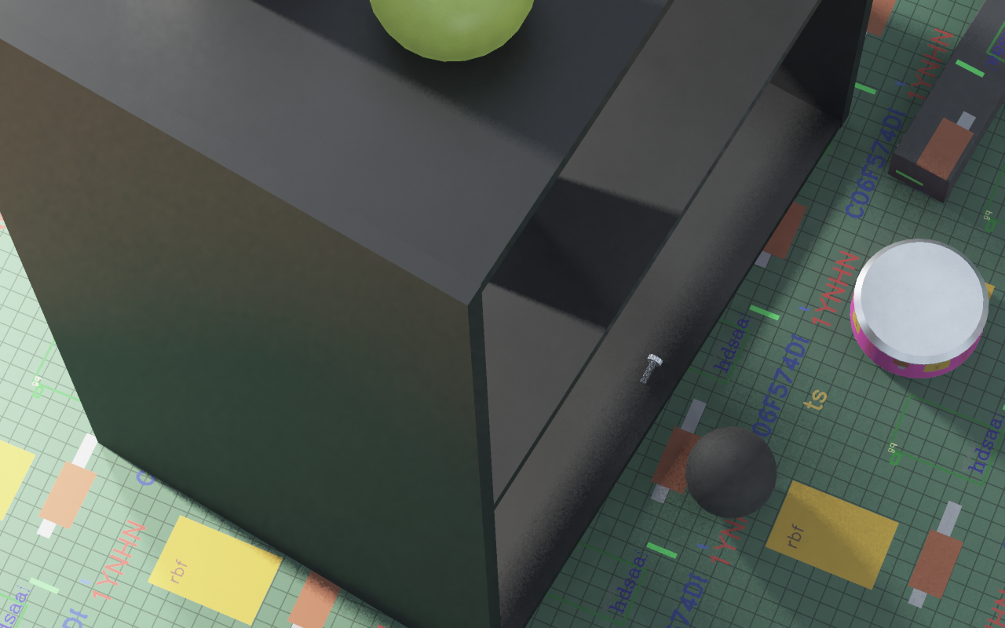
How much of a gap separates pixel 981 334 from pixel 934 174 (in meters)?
0.11

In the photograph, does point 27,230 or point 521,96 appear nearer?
point 521,96

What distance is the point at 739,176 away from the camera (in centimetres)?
205.5

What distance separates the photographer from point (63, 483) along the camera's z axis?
199.9cm

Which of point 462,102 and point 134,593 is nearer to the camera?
point 462,102

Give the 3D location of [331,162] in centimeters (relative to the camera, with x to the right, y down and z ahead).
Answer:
(-7.4, -6.6, 137.1)

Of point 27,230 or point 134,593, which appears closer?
point 27,230

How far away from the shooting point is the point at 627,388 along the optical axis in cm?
200.4

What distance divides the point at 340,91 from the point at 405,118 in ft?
0.10

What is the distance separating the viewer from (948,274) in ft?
6.57

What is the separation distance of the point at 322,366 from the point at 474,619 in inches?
12.98

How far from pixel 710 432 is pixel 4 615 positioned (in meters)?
0.45

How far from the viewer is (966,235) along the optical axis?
2.05 metres

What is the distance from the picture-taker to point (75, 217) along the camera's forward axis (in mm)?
1578

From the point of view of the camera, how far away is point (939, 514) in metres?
1.98

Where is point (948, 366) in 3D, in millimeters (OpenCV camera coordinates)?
(281, 33, 2001)

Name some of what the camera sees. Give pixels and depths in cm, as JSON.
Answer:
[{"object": "bolt", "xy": [650, 367], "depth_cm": 200.2}]

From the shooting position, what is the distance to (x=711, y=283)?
2029mm
